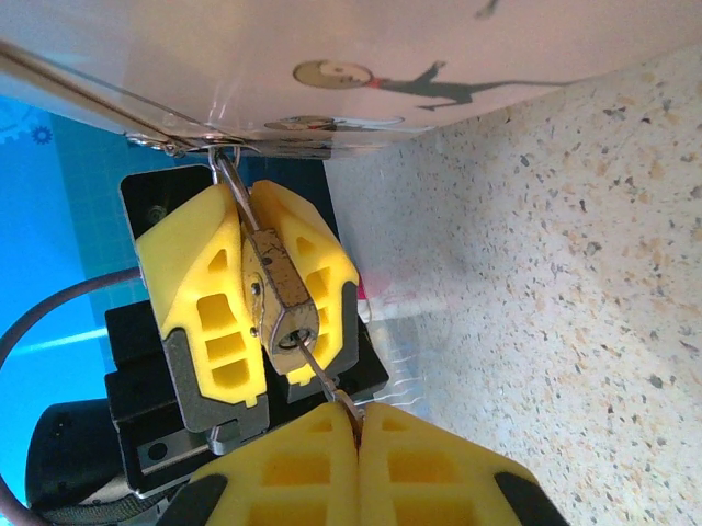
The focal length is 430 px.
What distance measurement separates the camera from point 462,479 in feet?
0.205

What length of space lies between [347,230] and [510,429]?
1.343 feet

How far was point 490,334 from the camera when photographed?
19.5cm

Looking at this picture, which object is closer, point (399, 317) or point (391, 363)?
point (399, 317)

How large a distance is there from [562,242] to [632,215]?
2.9cm

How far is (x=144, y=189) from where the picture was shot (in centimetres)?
19.2

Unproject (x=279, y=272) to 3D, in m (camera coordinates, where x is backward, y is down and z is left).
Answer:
(-0.105, 0.001, 0.018)

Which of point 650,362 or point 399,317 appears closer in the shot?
point 650,362

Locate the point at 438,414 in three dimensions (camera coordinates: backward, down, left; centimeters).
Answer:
(-31.3, 10.8, -6.2)

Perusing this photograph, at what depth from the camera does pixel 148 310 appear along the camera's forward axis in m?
0.169

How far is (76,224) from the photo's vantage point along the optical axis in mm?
677

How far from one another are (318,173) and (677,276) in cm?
67.4

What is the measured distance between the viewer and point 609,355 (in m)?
0.120

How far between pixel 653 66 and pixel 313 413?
3.92 inches

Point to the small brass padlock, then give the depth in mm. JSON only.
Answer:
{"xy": [280, 289], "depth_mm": 103}

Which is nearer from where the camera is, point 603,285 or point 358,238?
point 603,285

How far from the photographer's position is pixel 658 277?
3.84 inches

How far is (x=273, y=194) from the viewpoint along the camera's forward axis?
11.4 centimetres

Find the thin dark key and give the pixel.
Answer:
(324, 378)
